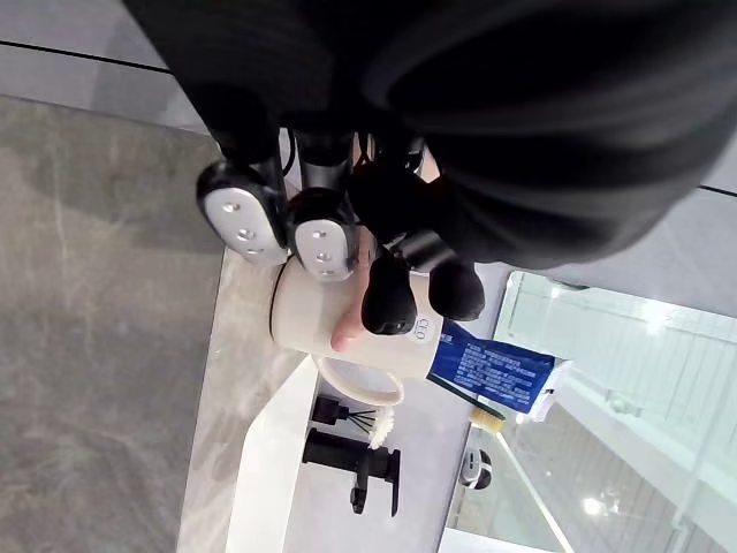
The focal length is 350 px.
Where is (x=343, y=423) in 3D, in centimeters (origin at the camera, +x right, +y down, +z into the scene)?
(-7.1, 25.7, 67.2)

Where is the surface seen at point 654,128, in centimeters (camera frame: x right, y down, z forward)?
(4.0, -2.4, 5.0)

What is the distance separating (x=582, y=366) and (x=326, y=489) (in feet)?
1.839

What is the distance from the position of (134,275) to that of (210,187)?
0.107 meters

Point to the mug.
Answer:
[311,327]

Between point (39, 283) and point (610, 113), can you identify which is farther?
point (39, 283)

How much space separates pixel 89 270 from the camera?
0.160 metres

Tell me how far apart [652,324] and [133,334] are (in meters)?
0.796

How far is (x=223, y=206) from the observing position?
9.1cm

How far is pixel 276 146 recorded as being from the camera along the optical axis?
0.291 feet

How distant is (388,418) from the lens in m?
0.648

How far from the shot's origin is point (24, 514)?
0.573 feet

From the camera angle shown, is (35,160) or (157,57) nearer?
(35,160)

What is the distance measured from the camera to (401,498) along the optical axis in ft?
2.327

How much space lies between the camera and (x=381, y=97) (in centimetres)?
6.2

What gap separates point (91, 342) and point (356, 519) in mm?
709

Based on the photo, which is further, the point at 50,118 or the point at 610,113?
the point at 50,118

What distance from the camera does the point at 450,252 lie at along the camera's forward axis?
0.294ft
